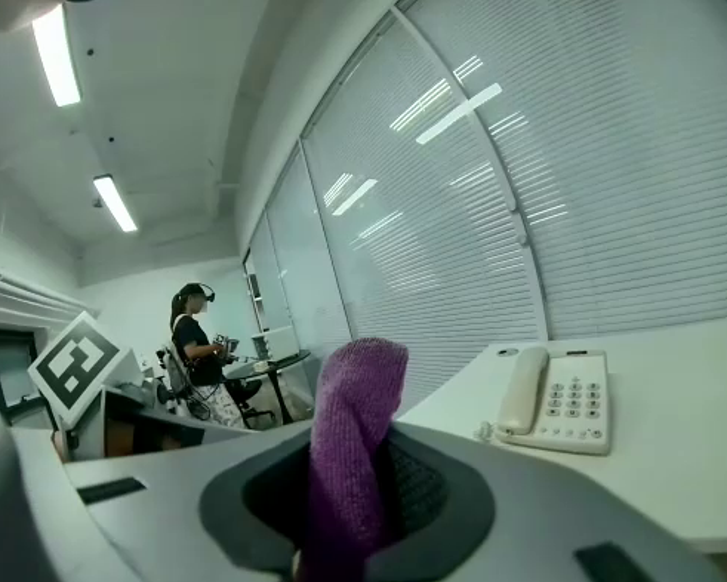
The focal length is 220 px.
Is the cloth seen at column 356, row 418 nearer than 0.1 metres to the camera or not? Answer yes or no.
Yes

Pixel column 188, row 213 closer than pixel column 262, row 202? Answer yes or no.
No

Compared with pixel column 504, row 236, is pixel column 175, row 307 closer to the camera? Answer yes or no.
No

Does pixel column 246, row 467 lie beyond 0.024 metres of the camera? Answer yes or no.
Yes

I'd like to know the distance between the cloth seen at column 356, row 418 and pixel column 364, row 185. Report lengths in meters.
1.22

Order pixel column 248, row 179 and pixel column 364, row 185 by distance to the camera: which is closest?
pixel column 364, row 185

